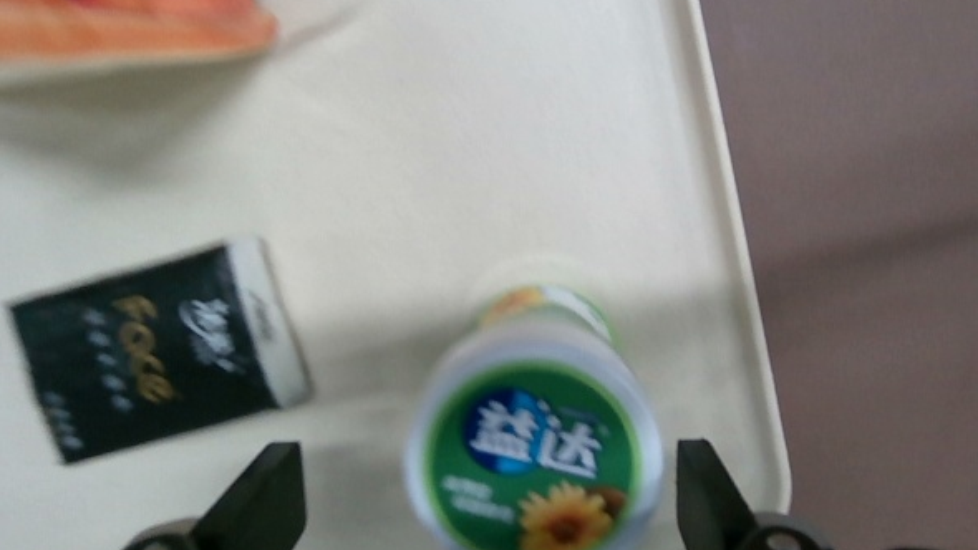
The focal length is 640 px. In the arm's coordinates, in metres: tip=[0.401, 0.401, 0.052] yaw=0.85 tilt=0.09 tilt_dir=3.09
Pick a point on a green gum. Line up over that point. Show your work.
Green gum: at (532, 451)
Spot straight below the gripper: (496, 447)
Offset right in the image ≈ 0.011 m
Offset up in the image ≈ 0.009 m
Image right, in the arm's axes = (cos(yaw), sin(yaw)) = (cos(0.85), sin(0.85)) = (0.660, 0.751)
Image up, in the arm's axes = (-sin(yaw), cos(yaw)) = (-0.751, 0.660)
Move = offset right · image right + offset up · image up = 0.011 · (0.660, 0.751) + 0.009 · (-0.751, 0.660) = (0.001, 0.014) m
Goal = tip + move = (0.401, 0.401) + (0.001, 0.014) = (0.402, 0.415) m
Distance to move = √(0.001² + 0.014²) = 0.014 m
Lined up before the move (within 0.02 m)? 0.014 < 0.02, so yes
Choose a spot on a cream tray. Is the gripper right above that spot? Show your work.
Cream tray: at (546, 78)
Spot straight below the gripper: (496, 447)
Offset right in the image ≈ 0.011 m
Offset up in the image ≈ 0.098 m
Image right, in the arm's axes = (cos(yaw), sin(yaw)) = (cos(0.85), sin(0.85)) = (0.660, 0.751)
Image up, in the arm's axes = (-sin(yaw), cos(yaw)) = (-0.751, 0.660)
Move = offset right · image right + offset up · image up = 0.011 · (0.660, 0.751) + 0.098 · (-0.751, 0.660) = (-0.066, 0.073) m
Goal = tip + move = (0.401, 0.401) + (-0.066, 0.073) = (0.335, 0.474) m
Distance to move = √((-0.066)² + 0.073²) = 0.098 m
Lined up (within 0.02 m)? 0.098 ≥ 0.02, so no
